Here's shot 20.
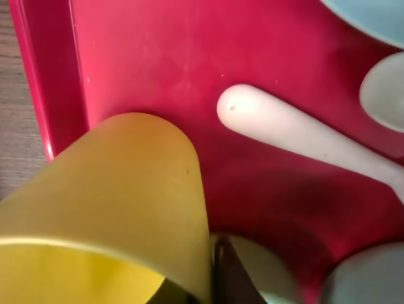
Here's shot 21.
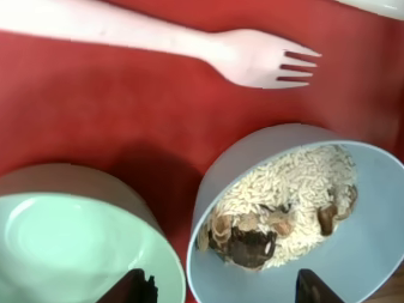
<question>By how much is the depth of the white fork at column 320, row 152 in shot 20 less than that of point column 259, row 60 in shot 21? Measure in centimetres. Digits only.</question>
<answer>4.2</answer>
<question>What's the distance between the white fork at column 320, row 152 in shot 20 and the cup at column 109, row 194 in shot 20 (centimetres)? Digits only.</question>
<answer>10.7</answer>
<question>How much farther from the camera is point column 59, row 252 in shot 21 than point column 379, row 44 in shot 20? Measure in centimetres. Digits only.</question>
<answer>10.7</answer>
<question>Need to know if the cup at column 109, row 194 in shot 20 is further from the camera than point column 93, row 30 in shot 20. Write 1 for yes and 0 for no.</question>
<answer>0</answer>
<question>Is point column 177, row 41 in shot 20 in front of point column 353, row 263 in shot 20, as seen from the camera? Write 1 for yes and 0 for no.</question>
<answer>1</answer>
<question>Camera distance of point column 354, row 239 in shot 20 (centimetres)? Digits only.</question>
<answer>16.7</answer>
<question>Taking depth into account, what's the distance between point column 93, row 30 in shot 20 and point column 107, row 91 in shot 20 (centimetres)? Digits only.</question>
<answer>2.7</answer>
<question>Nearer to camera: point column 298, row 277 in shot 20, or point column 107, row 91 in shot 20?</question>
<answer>point column 107, row 91 in shot 20</answer>
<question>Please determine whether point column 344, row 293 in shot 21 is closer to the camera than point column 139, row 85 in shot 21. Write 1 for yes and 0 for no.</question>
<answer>0</answer>
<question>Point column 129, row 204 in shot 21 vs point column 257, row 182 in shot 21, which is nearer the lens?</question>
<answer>point column 129, row 204 in shot 21</answer>
